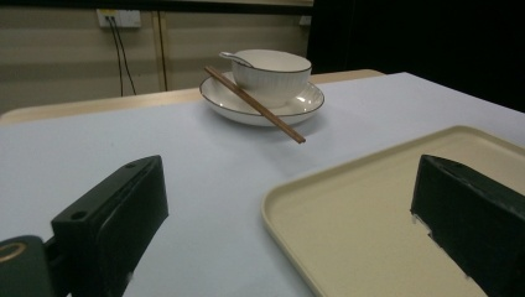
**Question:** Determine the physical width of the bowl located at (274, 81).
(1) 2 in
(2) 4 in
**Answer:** 2

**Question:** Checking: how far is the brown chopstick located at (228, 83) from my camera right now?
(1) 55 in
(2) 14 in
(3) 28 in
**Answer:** 2

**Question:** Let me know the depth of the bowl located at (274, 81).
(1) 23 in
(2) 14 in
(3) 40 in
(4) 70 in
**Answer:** 2

